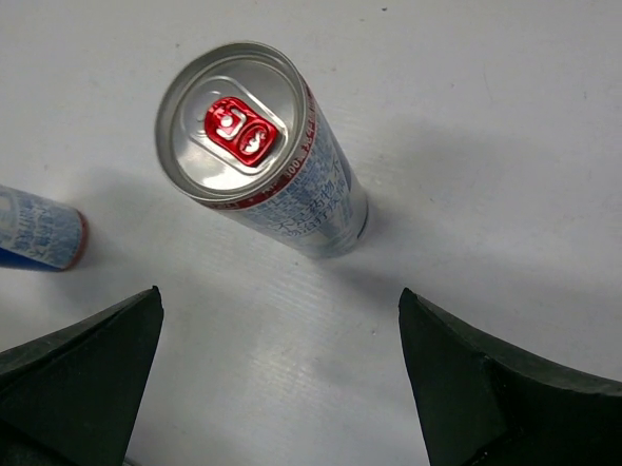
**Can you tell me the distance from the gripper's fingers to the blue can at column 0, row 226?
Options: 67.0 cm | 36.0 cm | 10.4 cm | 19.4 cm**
19.4 cm

